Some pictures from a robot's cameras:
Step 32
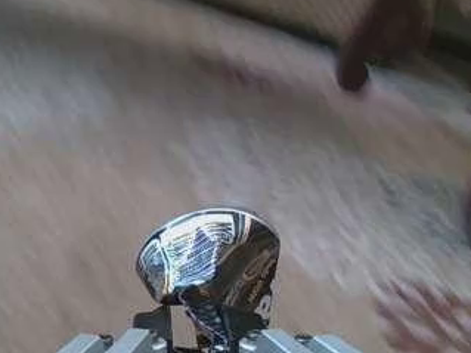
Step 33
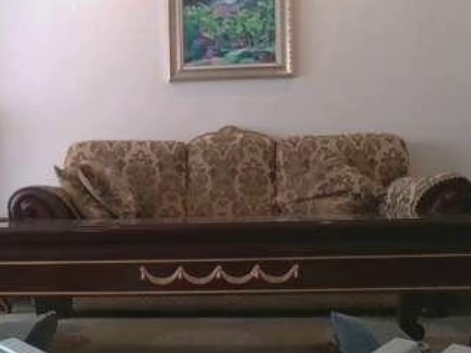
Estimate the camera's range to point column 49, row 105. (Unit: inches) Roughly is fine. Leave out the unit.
148

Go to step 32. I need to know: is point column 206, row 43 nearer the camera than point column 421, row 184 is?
Nope.

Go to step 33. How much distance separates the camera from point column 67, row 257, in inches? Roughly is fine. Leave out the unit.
65

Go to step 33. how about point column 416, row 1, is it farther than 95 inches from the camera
Yep.

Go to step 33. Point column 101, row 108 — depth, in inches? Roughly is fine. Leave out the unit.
149

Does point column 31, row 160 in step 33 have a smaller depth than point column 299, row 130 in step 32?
Nope.

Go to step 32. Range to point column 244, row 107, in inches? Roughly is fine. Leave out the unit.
41

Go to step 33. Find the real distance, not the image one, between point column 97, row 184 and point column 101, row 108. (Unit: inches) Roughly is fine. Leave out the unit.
38

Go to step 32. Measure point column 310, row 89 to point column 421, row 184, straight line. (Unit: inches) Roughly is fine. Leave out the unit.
16

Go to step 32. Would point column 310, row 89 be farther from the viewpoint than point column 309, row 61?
Nope.

